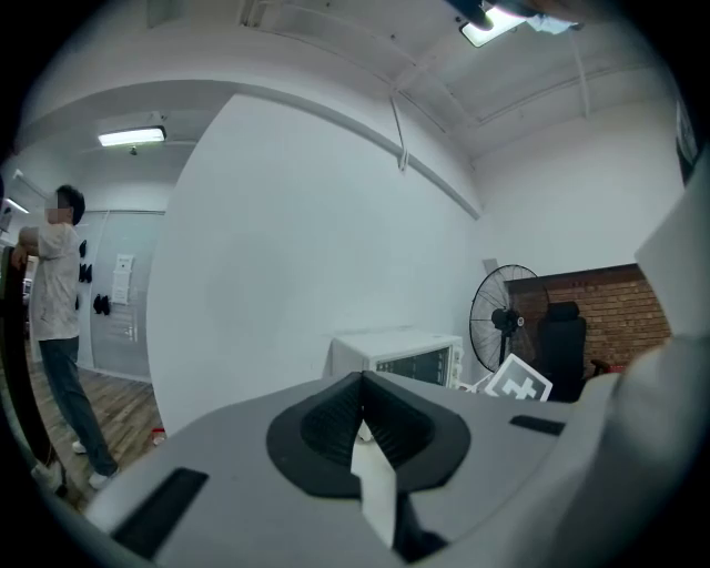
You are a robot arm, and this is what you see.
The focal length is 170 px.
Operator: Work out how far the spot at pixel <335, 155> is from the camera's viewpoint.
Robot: I'd say 67.6 cm.
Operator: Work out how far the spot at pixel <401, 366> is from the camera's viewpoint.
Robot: I'd say 72.2 cm.
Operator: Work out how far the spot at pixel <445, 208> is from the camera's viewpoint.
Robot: I'd say 116.3 cm.
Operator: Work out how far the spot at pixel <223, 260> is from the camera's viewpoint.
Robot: I'd say 43.1 cm.
